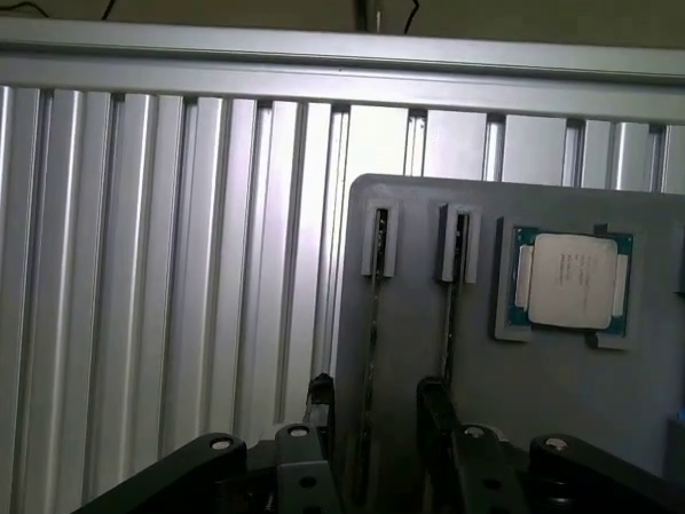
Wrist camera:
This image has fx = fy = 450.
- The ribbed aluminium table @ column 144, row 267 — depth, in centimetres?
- ~23.9 centimetres
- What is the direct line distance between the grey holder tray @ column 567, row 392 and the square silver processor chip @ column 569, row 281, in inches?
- ~2.2 inches
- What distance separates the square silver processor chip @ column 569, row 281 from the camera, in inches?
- ~8.1 inches
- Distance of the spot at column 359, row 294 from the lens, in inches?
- ~8.9 inches
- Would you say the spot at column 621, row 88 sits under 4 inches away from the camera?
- No
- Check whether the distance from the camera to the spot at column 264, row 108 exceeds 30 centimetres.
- No
